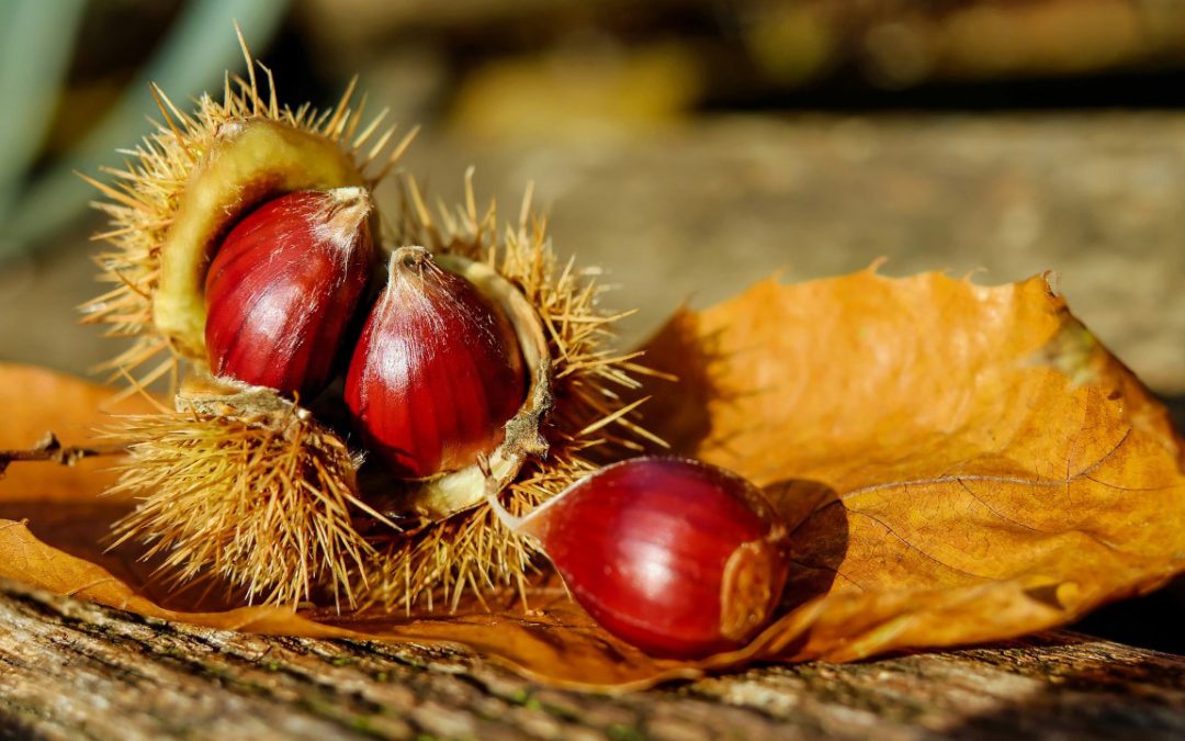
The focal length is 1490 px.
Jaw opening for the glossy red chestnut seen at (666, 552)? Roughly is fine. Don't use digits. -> twenty-three millimetres
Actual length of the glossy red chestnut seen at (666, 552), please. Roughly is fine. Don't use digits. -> thirty-six millimetres
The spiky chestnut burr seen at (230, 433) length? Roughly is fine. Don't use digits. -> seventy-six millimetres
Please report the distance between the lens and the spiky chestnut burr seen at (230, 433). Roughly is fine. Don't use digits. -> one hundred ninety-three millimetres
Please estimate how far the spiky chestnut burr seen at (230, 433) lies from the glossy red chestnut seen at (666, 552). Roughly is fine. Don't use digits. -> sixty millimetres
